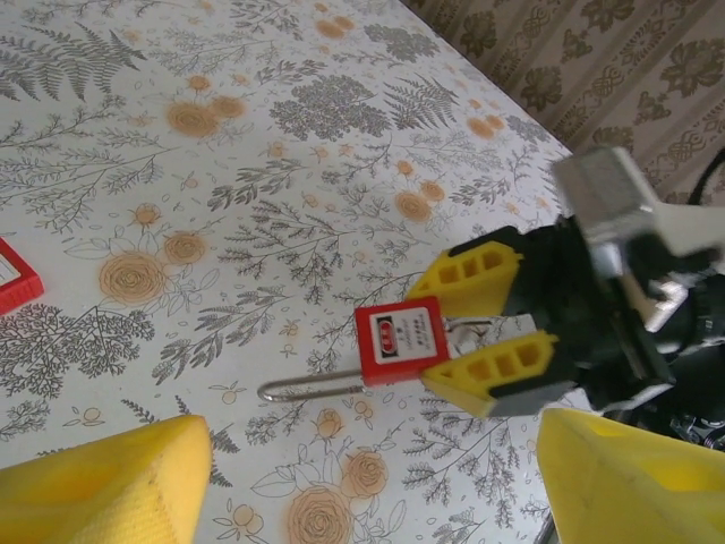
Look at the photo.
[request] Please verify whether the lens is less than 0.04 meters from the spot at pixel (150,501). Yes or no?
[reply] no
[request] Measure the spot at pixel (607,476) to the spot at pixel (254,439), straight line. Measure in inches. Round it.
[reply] ~9 inches
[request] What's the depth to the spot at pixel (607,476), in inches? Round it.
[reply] ~3 inches
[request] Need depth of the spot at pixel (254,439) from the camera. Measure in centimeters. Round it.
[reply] ~26 centimeters
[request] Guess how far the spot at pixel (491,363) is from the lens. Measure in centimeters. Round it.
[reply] ~20 centimeters
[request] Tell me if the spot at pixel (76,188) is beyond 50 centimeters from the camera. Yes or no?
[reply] no
